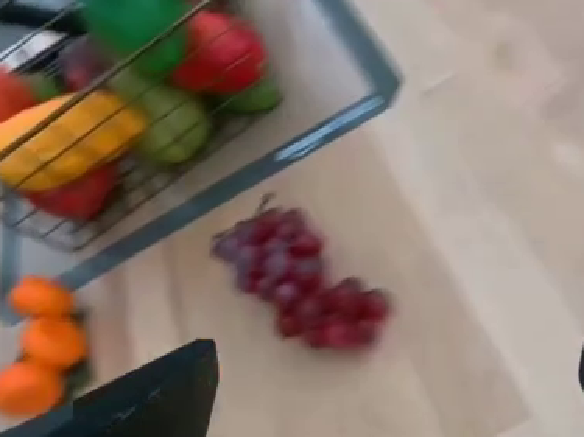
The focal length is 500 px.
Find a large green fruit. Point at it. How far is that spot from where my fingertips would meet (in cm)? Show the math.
Where the fingertips would meet: pixel (398, 357), depth ≈ 10.9 cm
Large green fruit: pixel (176, 136), depth ≈ 40.8 cm
Ahead = object depth - fingertip depth = 40.8 - 10.9 = 29.9 cm
Right of the fingertips ≈ -15.1 cm
Down from the fingertips ≈ -12.9 cm
Straight-line distance = √(ahead² + right² + down²) = √(29.9² + (-15.1)² + (-12.9)²) = 35.9 cm
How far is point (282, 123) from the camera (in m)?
0.432
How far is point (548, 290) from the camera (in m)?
0.285
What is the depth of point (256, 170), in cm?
41.6
